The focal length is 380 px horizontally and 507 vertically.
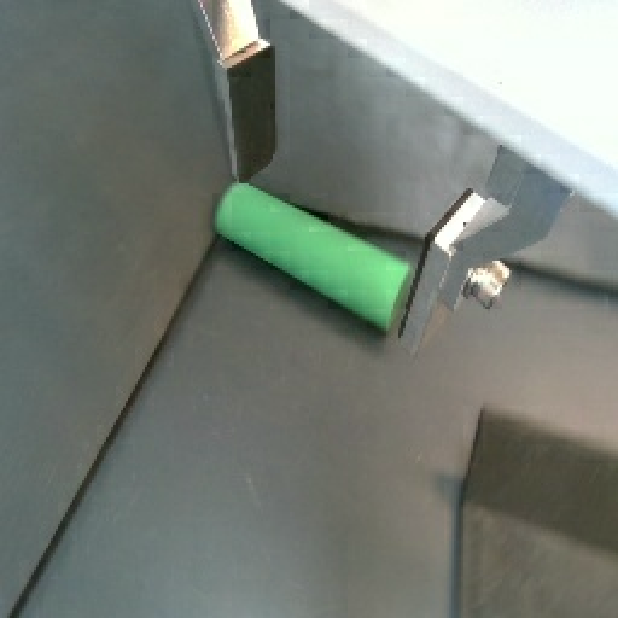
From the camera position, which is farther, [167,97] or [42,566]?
[167,97]

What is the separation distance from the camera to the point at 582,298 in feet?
0.910

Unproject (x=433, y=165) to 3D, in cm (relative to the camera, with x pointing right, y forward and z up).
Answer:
(10.3, 29.5, 8.6)

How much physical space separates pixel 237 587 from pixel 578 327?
0.851 ft

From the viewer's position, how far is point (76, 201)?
0.240 metres

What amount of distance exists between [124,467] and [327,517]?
0.409 ft

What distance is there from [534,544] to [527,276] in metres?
0.156

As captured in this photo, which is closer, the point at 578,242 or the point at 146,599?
the point at 146,599

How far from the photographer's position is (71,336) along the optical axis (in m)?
0.226

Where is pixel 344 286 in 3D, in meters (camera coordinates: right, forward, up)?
(0.029, 0.263, 0.013)

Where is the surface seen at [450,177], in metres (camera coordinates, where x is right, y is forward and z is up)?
(0.115, 0.292, 0.078)

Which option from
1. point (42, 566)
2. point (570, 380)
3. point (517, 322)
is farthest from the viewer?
point (517, 322)

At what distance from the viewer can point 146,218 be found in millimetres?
273

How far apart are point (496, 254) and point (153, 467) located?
20.8 cm

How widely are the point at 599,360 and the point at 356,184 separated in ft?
0.643

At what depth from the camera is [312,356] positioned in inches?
10.32

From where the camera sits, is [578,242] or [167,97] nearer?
[578,242]

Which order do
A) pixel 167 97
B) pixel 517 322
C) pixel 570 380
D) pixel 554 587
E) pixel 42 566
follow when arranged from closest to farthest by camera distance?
pixel 554 587 < pixel 42 566 < pixel 570 380 < pixel 517 322 < pixel 167 97

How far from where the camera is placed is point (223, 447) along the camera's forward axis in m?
0.233

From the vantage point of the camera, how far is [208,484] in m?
0.222

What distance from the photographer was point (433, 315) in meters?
0.128

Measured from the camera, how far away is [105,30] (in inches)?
10.76

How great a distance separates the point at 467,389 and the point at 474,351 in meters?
0.025
